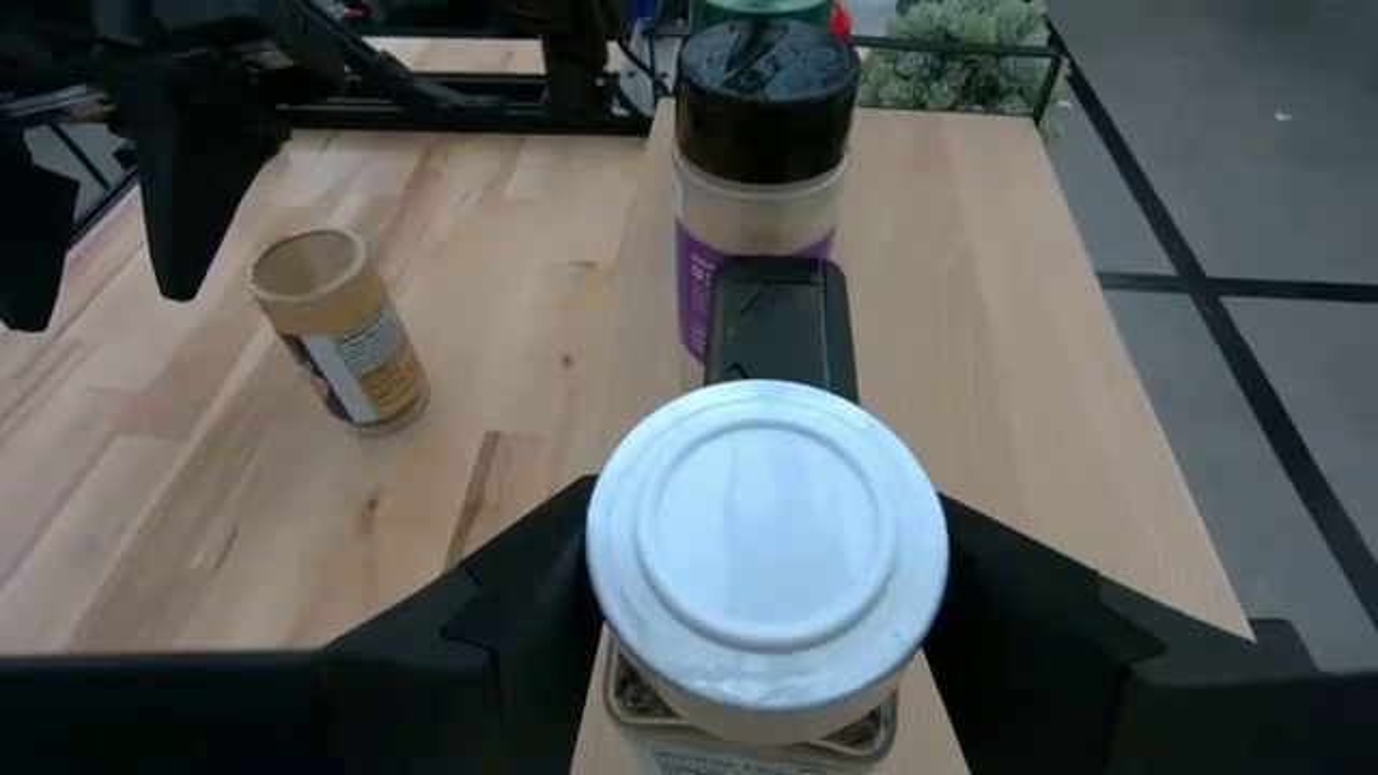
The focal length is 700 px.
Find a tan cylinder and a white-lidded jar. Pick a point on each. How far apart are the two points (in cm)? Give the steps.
Tan cylinder: pixel (317, 287), depth: about 35.7 cm
White-lidded jar: pixel (767, 530), depth: about 8.4 cm
Difference across the image: about 21.3 cm
Depth difference = 35.7 - 8.4 = 27.3 cm
Distance = sqrt(difference across the image^2 + depth difference^2) = sqrt(21.3^2 + 27.3^2) = 34.6 cm
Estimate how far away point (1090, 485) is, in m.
0.220
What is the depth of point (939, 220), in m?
0.306
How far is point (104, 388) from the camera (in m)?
0.442
